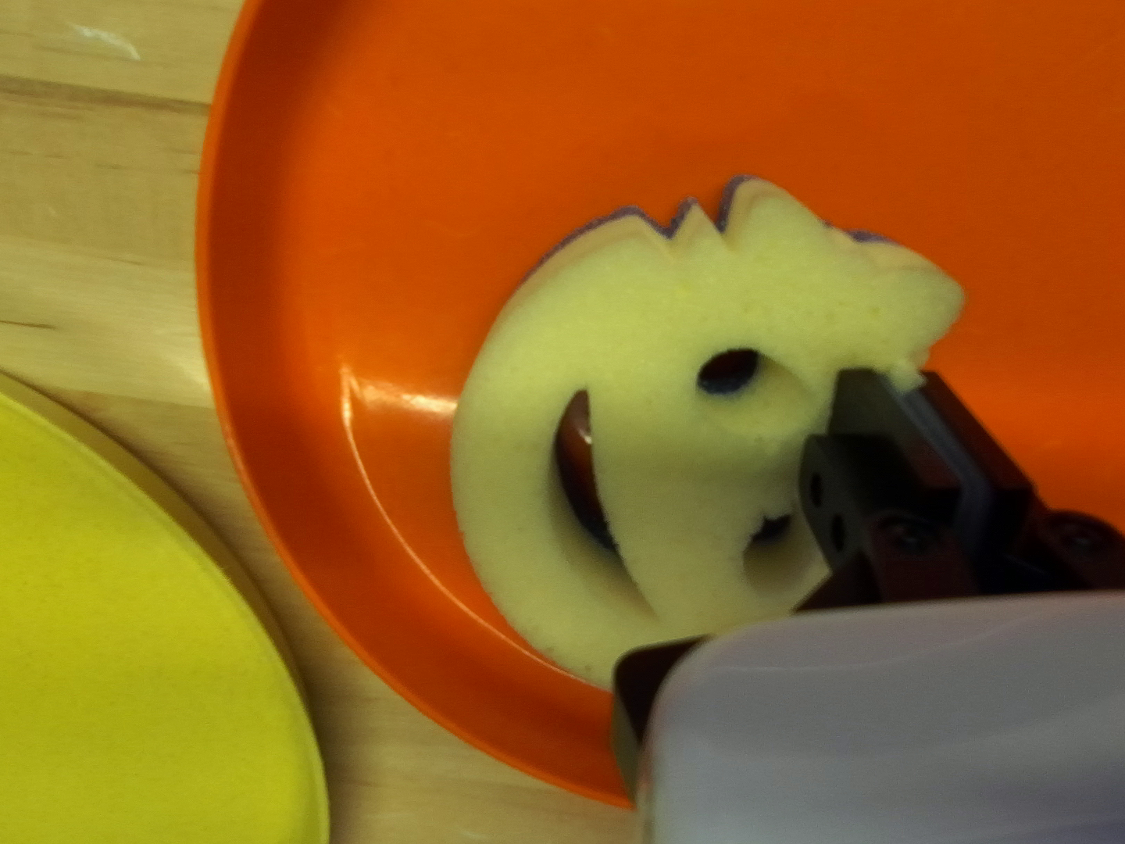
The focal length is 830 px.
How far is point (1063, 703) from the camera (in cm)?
6.9
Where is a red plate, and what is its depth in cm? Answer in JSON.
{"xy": [1083, 172], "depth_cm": 17.4}
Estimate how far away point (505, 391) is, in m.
0.16
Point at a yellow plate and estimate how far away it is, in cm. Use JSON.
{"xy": [7, 609], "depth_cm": 22.1}
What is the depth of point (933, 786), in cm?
6.3
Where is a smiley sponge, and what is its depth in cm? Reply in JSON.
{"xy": [677, 469], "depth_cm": 16.3}
